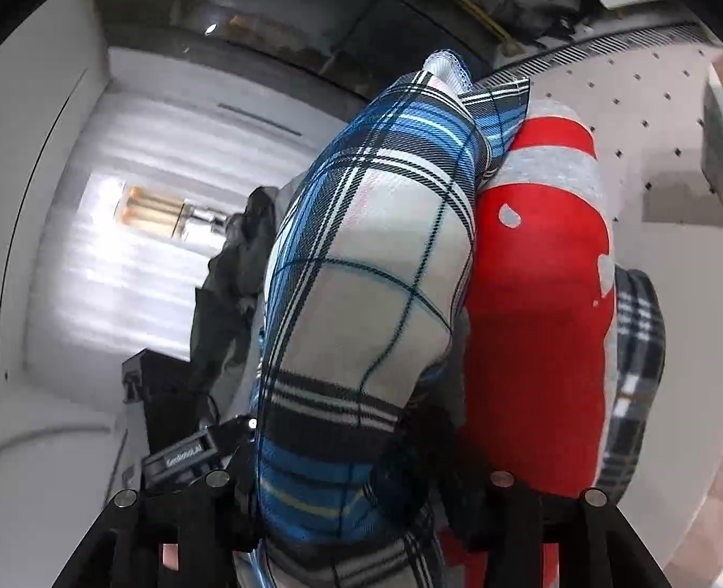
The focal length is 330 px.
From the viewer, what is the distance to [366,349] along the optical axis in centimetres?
7.2

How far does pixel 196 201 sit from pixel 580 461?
8.835ft

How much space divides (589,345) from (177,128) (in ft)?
9.355

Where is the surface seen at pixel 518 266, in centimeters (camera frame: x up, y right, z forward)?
(0.9, 4.7, 9.1)

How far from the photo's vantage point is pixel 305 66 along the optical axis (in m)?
1.589

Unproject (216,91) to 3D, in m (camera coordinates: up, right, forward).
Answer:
(1.501, -1.030, 1.893)

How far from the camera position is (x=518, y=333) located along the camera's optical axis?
0.088 metres

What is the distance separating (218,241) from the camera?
2451 millimetres

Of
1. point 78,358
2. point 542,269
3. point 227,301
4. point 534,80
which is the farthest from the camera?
point 78,358

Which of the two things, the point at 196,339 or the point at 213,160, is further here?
the point at 213,160

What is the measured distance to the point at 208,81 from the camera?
178.0cm

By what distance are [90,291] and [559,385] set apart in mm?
2933

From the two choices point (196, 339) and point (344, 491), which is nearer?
point (344, 491)

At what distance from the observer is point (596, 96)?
0.712 meters

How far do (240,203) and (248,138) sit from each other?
21.65 inches

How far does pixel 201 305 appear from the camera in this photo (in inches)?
63.16

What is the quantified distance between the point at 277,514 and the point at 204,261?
2.680m

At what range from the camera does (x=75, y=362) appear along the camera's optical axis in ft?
6.375

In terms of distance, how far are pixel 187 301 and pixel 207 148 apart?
1236 mm

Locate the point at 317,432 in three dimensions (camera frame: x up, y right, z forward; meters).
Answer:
(-0.031, -0.010, 0.069)

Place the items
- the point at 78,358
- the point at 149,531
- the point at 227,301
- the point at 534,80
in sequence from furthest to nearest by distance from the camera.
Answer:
the point at 78,358 → the point at 227,301 → the point at 534,80 → the point at 149,531

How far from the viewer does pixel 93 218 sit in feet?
6.296

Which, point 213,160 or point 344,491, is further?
point 213,160
